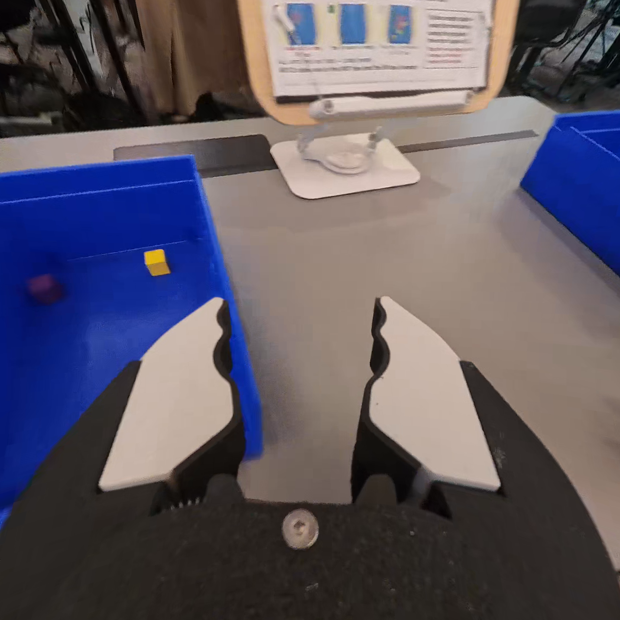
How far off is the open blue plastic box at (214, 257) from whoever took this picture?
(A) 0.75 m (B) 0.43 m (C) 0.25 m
C
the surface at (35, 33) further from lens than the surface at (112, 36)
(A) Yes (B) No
A
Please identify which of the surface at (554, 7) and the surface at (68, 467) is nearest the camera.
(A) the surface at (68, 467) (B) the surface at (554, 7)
A
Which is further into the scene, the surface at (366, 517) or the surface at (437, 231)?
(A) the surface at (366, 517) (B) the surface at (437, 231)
B
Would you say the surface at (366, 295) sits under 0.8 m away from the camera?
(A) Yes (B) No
A
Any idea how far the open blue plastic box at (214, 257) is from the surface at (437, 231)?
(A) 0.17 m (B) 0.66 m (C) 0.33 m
C
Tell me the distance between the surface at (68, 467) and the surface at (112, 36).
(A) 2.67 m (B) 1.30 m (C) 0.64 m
A
